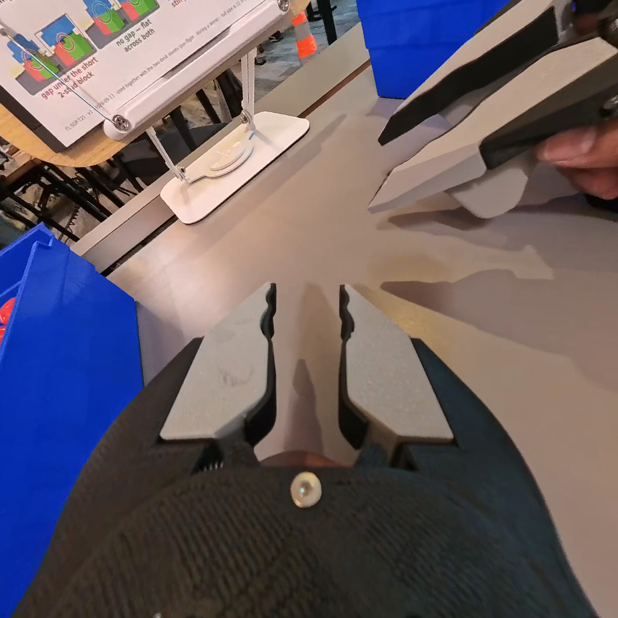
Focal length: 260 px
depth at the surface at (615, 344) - 5.1 inches
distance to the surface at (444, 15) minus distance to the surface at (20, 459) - 4.1 inches
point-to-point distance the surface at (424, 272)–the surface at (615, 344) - 4.0 inches
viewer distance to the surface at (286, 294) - 8.8 inches
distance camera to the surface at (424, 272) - 7.4 inches
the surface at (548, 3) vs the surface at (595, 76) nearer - the surface at (595, 76)
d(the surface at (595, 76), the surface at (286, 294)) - 7.5 inches
